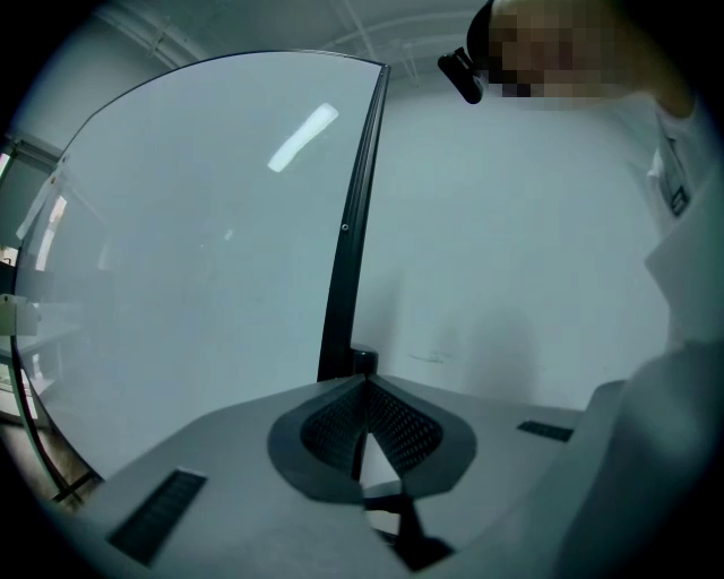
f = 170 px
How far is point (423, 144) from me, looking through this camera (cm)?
~71.2 centimetres
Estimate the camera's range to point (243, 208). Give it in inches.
~37.1 inches
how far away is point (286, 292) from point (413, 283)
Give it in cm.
~62.2 centimetres
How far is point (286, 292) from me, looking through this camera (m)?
~0.837 metres
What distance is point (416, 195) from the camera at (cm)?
~67.3 centimetres
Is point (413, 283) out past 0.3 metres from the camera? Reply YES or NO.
YES
